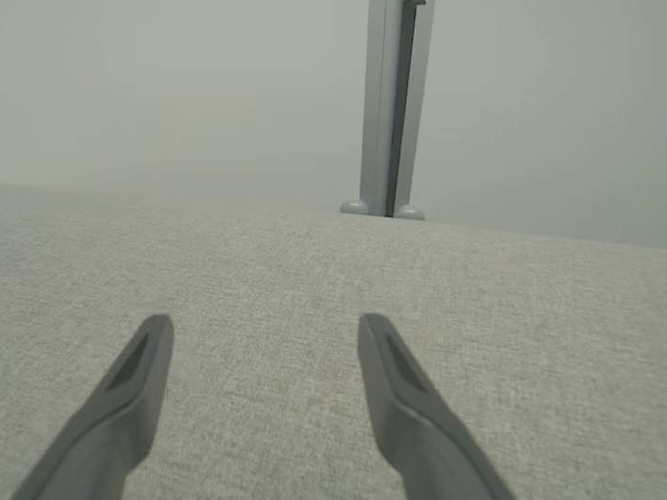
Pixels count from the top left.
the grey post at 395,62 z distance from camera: 56.8 cm.
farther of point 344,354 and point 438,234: Point 438,234.
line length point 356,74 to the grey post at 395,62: 4.5 cm.
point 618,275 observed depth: 24.6 cm.
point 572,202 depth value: 58.3 cm.
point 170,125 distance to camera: 65.4 cm.
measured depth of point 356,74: 57.2 cm.
